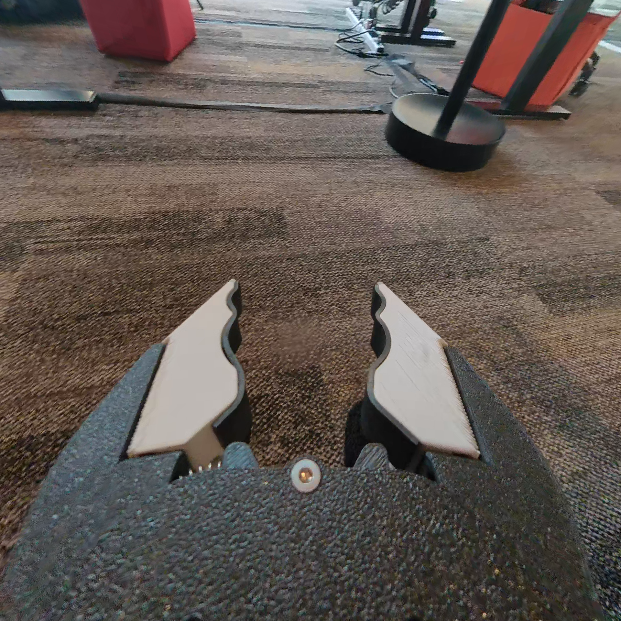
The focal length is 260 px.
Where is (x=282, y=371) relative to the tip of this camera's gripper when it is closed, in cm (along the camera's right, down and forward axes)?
(-4.6, 11.4, 27.5)

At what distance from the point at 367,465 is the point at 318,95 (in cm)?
134.1

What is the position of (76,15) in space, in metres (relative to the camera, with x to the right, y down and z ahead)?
(-1.164, -1.470, 1.298)

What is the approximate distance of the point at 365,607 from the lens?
3.8cm

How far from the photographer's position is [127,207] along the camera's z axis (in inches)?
23.61

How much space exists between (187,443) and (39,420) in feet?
1.535

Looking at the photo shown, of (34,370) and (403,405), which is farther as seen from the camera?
(34,370)

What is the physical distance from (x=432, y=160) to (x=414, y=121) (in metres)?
0.141

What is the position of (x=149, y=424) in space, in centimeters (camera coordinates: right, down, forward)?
(-4.0, 2.9, 6.5)

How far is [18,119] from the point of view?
0.751 meters

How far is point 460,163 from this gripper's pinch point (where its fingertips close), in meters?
0.914

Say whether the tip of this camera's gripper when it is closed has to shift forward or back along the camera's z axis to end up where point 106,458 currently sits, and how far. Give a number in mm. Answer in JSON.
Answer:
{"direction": "back", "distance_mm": 94}

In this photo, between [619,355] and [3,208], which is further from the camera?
[3,208]

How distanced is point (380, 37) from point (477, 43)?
1259mm

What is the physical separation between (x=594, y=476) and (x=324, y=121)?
1.133 meters

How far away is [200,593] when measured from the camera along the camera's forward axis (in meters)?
0.038

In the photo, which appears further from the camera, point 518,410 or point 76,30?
point 76,30

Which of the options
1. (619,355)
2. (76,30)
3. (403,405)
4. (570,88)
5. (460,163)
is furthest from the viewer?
(570,88)

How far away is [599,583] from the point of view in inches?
12.52

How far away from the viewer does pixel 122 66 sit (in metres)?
1.027

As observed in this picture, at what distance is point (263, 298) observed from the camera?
0.500 meters

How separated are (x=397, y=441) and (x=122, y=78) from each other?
1.459 metres

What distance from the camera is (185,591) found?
0.039 meters

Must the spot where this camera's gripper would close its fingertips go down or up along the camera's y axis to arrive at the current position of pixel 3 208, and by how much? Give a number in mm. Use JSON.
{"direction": "up", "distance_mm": 206}

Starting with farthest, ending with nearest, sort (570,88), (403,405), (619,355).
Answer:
(570,88) > (619,355) > (403,405)

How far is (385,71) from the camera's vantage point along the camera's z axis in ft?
4.250

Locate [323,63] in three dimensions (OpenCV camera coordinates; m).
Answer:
(0.062, -1.204, 1.270)
